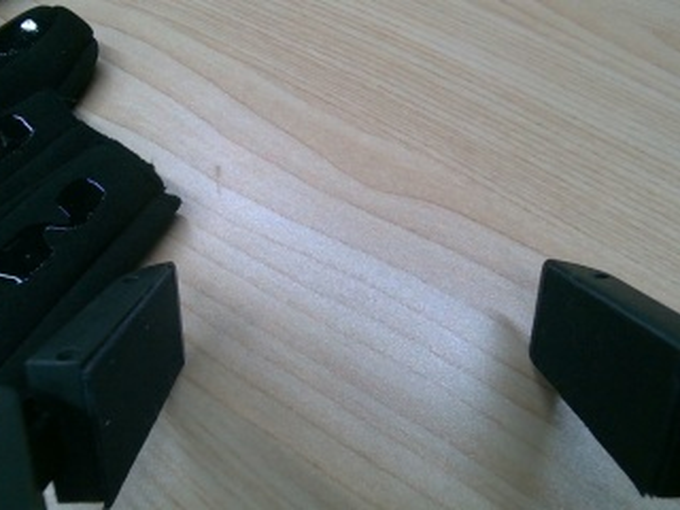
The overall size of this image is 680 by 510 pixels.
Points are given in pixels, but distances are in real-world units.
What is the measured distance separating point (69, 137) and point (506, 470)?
130 mm

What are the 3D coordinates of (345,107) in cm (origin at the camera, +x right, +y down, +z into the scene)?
(0.1, -4.6, 14.3)

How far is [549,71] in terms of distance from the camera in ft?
0.510

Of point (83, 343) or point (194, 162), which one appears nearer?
point (83, 343)

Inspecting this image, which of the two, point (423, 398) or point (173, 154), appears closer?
point (423, 398)

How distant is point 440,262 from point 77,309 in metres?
0.087

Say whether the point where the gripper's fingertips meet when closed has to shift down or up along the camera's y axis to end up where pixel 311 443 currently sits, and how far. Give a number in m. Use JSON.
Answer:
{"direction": "down", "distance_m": 0.031}

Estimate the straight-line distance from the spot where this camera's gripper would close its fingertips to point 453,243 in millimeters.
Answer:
31

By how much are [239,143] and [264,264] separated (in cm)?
4.1

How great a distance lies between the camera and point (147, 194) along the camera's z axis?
11.5cm

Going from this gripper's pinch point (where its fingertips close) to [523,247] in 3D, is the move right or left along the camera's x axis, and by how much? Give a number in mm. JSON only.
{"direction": "right", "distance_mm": 45}

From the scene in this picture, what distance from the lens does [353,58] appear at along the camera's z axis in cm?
15.4

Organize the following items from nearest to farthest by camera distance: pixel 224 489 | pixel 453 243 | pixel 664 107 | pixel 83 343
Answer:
pixel 83 343
pixel 224 489
pixel 453 243
pixel 664 107

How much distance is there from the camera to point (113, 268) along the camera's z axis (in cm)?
10.7

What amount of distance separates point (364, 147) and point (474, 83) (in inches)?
1.80

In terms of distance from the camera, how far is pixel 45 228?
0.335 ft

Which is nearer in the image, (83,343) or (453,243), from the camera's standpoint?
(83,343)

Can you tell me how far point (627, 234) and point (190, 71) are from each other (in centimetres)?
13.8

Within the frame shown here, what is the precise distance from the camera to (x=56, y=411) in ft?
0.188

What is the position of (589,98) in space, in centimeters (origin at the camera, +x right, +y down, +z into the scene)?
(7.9, -4.9, 15.0)

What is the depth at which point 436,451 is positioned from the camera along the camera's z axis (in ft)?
0.319

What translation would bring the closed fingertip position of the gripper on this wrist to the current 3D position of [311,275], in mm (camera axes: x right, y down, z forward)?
(-10, -4, 3)

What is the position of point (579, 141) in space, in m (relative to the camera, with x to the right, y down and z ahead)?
(0.071, -0.034, 0.141)

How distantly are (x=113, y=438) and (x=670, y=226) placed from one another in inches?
5.55

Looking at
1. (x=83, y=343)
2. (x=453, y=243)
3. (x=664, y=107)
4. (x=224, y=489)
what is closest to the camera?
(x=83, y=343)

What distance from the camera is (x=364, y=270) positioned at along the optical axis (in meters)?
0.117

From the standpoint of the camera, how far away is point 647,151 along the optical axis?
14.0cm
